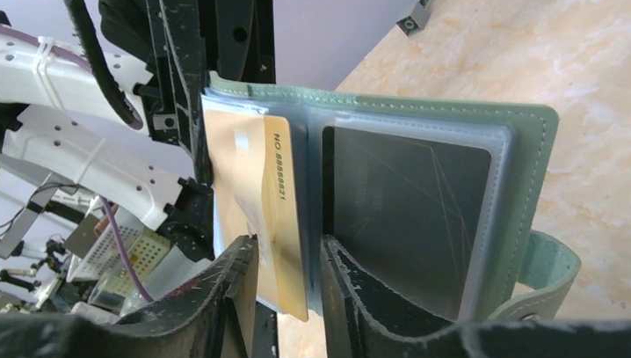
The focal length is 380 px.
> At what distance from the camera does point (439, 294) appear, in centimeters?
Roughly 12.5 cm
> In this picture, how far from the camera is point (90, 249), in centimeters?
Roughly 87.3 cm
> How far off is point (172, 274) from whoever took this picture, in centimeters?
Roughly 80.4 cm
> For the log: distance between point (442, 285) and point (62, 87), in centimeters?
Roughly 38.2 cm
